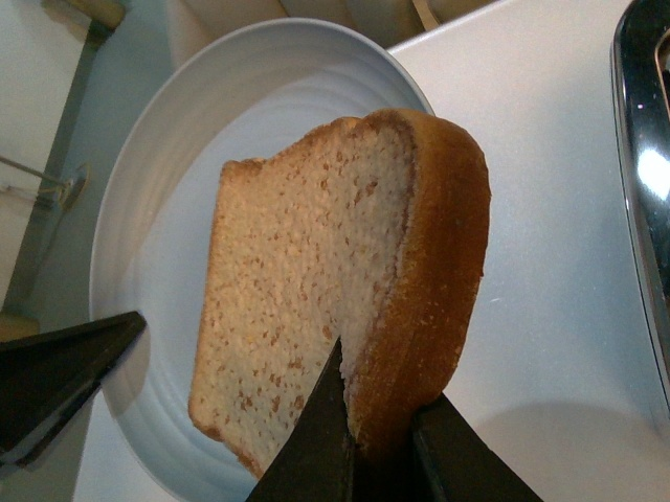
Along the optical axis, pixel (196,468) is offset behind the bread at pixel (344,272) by 9 cm.
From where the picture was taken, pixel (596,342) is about 33 cm away.
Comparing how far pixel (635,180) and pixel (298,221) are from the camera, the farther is pixel (635,180).
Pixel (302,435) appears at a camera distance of 7 cm.
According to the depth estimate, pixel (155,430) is 20 cm from the camera.
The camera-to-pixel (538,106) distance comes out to 42 cm.
